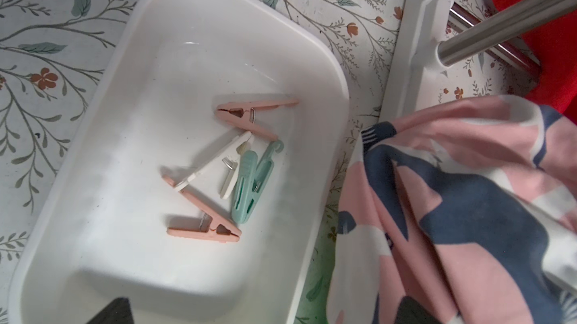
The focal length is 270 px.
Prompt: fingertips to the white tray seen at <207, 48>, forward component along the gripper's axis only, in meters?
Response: 0.188 meters

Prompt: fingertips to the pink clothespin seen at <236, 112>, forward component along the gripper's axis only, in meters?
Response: 0.169 meters

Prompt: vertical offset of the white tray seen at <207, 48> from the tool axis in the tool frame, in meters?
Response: up by 0.061 meters

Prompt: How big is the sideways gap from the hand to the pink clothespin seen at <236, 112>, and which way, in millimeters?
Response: left by 22 millimeters

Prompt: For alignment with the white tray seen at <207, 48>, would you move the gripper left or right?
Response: left

